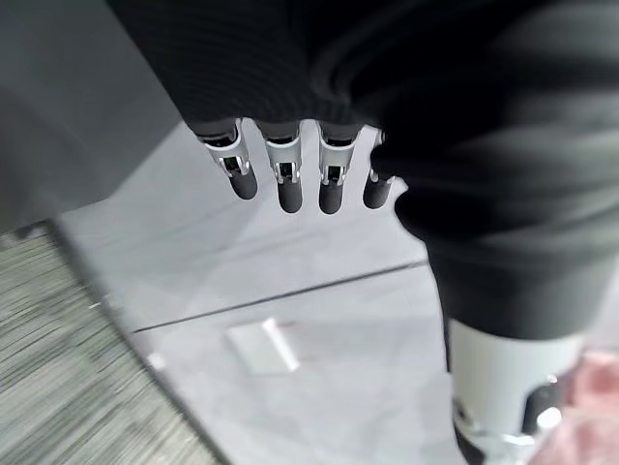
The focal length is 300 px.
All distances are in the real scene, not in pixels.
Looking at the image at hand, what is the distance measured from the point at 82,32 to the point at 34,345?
562 millimetres

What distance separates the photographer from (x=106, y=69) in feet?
0.681

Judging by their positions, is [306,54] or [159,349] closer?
[306,54]

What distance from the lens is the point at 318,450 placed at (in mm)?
579

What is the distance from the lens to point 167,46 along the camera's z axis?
0.065 meters

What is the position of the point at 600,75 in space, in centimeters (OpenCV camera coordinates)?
(3.8, -2.4, 4.0)

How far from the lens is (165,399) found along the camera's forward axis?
66.5 cm

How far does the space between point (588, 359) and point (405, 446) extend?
11.69 inches

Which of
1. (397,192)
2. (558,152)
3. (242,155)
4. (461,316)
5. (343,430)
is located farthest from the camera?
(343,430)

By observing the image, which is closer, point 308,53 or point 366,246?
point 308,53

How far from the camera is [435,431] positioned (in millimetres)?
413

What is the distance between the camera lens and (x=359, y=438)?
49.9 centimetres

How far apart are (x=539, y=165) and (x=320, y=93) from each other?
0.047 metres

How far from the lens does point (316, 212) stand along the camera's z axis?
0.344 m

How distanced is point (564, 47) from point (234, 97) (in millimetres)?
67

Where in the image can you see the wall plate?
(264, 346)

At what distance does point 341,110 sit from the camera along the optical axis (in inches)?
2.99

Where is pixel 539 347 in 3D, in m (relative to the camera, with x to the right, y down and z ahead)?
(0.045, 0.019, 0.061)
